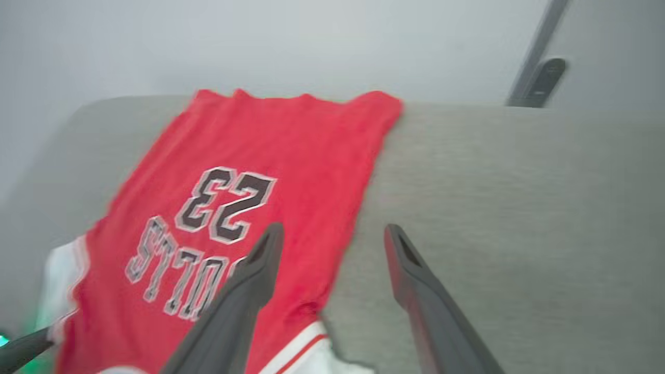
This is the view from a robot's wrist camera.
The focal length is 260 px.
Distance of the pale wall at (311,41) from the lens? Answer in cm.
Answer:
50.2
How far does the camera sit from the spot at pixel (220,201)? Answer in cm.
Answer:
29.2
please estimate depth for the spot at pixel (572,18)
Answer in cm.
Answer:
35.3
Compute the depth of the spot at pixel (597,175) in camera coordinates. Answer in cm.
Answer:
22.2
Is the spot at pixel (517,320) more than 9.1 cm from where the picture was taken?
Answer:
Yes
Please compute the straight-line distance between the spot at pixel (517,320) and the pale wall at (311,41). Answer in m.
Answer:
0.527
